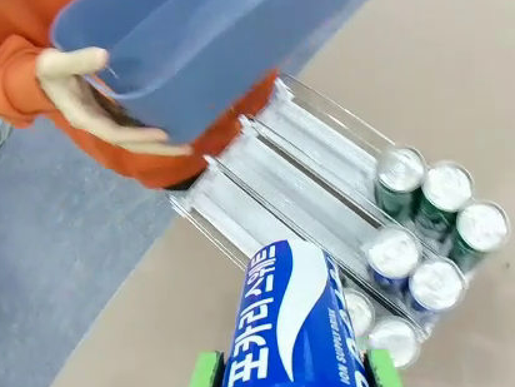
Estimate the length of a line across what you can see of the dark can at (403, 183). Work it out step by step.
Physical size ≈ 4.5 cm
Opposite edges: (376, 175), (418, 188)
Size in the image = sqrt((418 - 376)^2 + (188 - 175)^2) = 44 px
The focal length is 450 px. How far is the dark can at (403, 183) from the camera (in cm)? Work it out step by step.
Depth = focal length * physical size / size in the image = 450 * 4.5 / 44 = 46.0 cm
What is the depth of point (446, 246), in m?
0.521
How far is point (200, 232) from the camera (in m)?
0.625
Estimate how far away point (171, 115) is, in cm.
36.4
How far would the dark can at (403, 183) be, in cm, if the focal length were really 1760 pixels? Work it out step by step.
Depth = focal length * physical size / size in the image = 1760 * 4.5 / 44 = 180.0 cm
